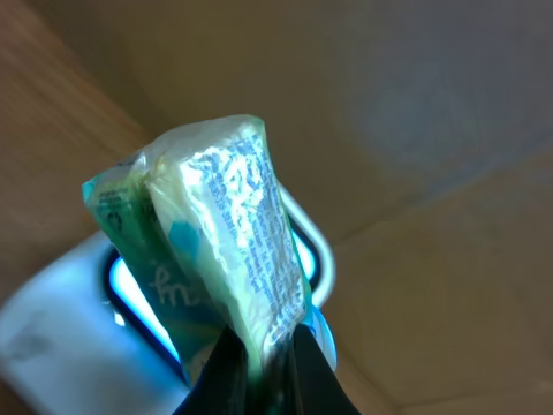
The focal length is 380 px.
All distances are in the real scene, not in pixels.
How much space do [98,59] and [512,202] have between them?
0.893ft

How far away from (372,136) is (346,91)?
0.028 m

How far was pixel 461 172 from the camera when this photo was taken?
0.190m

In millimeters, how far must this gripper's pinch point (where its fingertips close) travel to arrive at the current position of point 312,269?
77

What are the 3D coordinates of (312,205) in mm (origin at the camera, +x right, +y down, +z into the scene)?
(24, -1, 246)

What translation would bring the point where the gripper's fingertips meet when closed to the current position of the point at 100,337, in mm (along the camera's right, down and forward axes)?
(-64, 12, 39)

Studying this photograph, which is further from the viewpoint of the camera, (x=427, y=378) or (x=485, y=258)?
(x=427, y=378)

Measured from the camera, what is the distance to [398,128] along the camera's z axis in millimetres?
195

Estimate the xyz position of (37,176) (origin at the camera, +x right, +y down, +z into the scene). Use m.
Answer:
(-0.127, -0.016, 0.198)

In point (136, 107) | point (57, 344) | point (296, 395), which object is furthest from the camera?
point (136, 107)

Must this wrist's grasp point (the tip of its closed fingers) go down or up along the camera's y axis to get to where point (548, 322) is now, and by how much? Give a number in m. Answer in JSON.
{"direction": "down", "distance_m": 0.030}

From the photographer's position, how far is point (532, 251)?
193 mm

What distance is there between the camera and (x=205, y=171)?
72 millimetres

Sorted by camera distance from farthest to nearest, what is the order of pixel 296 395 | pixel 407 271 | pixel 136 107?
pixel 136 107, pixel 407 271, pixel 296 395

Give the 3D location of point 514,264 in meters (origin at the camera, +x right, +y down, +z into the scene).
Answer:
(0.130, 0.031, 0.201)

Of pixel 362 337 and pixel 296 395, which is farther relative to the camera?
pixel 362 337

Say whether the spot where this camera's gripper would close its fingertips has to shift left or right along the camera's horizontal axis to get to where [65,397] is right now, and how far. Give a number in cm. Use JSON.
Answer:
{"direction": "left", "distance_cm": 7.9}

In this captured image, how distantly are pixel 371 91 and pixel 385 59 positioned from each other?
1.7 cm

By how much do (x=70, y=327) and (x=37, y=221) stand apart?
0.081m

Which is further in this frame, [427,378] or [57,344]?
[427,378]

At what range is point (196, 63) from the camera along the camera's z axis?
9.25 inches

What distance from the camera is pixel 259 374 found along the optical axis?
0.226 feet

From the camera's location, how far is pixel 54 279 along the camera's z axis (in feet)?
0.425

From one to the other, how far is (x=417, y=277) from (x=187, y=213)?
0.201 m

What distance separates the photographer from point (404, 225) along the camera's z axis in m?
0.221

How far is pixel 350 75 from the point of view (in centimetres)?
19.3

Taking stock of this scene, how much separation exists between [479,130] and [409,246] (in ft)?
0.264
